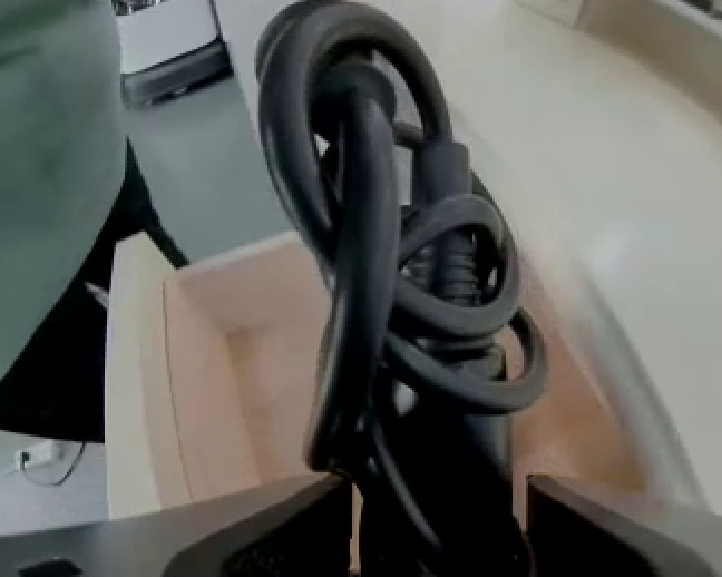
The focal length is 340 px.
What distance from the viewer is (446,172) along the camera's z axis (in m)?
0.10

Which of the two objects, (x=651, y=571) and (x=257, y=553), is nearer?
(x=651, y=571)

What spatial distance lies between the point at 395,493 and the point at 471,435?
0.98 inches

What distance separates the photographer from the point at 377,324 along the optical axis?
0.06m

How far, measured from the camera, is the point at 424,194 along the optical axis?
97mm

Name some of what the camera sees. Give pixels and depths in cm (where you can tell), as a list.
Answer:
- open drawer (226, 370)
- hair dryer (440, 422): 7.9 cm

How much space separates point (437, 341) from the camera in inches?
3.09

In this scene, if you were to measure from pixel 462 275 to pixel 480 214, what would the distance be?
19 mm

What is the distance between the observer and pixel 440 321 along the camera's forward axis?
75 mm

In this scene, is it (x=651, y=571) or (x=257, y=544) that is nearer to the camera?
(x=651, y=571)

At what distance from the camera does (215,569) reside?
1.83 inches

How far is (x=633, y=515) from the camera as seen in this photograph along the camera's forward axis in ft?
0.15

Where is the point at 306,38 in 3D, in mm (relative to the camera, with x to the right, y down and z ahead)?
(-13, -52, 64)

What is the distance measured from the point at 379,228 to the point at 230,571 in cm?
6.8

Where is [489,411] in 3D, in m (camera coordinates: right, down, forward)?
(0.031, 0.031, 0.076)

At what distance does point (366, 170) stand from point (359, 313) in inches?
1.08

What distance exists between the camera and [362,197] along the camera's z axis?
2.51 inches
